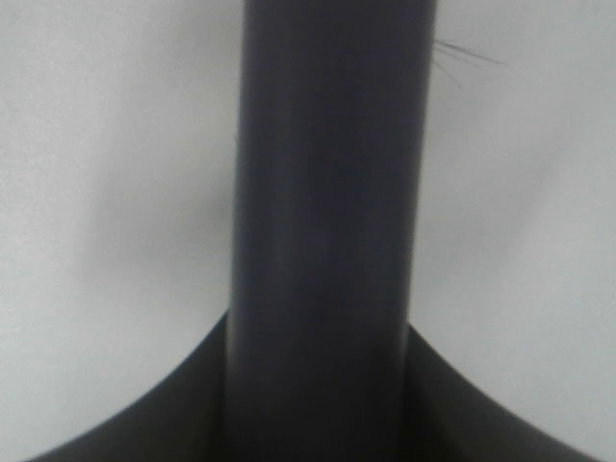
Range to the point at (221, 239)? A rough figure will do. 17 cm
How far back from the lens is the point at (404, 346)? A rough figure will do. 9 cm
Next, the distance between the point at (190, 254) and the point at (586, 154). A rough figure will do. 16 cm
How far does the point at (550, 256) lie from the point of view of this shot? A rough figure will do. 21 cm
